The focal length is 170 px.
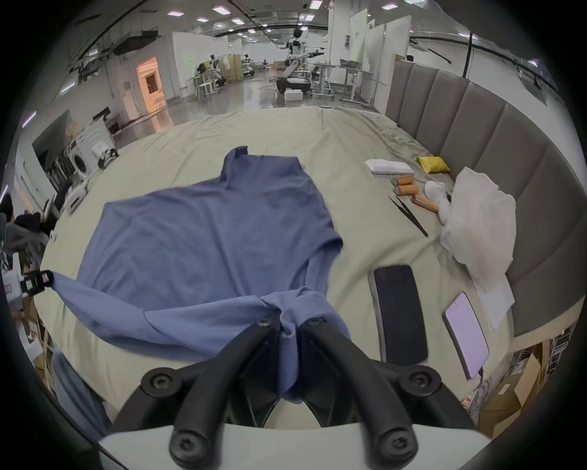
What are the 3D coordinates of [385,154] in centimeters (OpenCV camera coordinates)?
(27.8, -24.4, 44.4)

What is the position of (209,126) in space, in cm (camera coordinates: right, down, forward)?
(-37.0, -47.6, 60.7)

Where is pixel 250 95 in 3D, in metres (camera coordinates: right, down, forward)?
(-0.988, -3.202, 3.050)

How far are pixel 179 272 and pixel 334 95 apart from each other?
4159mm

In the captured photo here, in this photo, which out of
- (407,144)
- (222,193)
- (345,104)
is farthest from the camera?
(345,104)

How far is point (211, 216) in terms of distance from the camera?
311mm

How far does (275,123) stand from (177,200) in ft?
1.540

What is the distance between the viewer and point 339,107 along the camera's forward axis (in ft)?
2.388

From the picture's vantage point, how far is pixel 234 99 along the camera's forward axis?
9.607 feet

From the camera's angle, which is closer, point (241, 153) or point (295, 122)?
point (241, 153)

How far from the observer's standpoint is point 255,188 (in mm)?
352

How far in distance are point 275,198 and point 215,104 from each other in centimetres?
412.0

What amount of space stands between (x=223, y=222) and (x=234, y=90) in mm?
5563

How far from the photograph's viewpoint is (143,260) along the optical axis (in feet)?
0.828

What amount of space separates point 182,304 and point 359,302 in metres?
0.265

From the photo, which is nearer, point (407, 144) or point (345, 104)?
point (407, 144)

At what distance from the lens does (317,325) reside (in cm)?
8.3

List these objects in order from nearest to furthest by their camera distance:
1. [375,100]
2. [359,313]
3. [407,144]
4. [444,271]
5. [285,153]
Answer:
[359,313]
[444,271]
[285,153]
[407,144]
[375,100]

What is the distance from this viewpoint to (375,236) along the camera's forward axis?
0.287 metres

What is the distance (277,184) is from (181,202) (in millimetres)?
221

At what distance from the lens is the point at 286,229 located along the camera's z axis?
294 millimetres

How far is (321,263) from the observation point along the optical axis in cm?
25.7

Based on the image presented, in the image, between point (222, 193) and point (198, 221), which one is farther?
point (222, 193)
